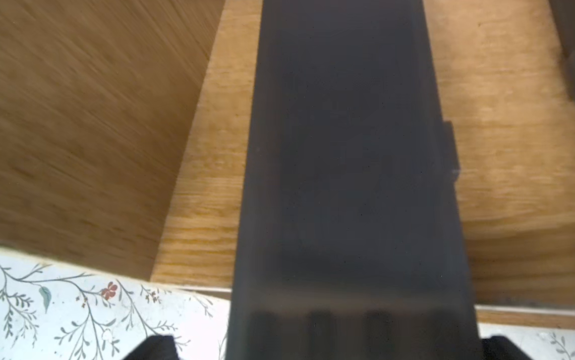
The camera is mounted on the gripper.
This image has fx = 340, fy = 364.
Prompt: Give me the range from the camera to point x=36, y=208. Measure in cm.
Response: 10

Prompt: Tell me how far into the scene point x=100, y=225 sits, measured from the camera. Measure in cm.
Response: 12

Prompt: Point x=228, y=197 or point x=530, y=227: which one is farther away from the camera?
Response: point x=228, y=197

